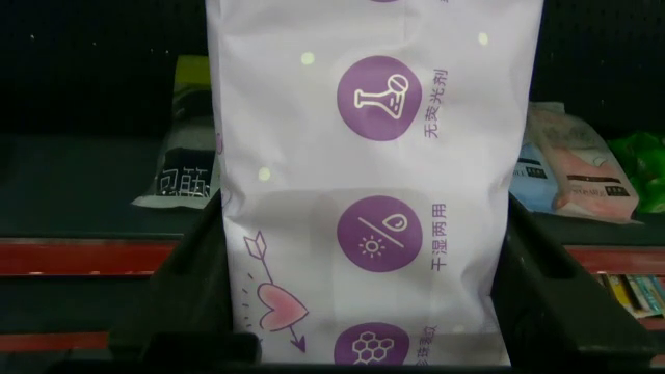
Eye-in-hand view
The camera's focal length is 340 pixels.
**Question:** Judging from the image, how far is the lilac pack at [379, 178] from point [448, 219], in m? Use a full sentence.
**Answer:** The distance from the lilac pack at [379, 178] to point [448, 219] is 0.020m.

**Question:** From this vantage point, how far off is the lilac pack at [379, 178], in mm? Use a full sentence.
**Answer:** Seen from the camera, the lilac pack at [379, 178] lies at a depth of 82mm.

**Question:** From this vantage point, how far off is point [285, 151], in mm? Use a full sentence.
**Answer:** From where the picture was taken, point [285, 151] is about 83mm away.

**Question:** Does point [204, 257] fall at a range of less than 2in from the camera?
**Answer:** No

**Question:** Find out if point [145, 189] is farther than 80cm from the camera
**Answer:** No

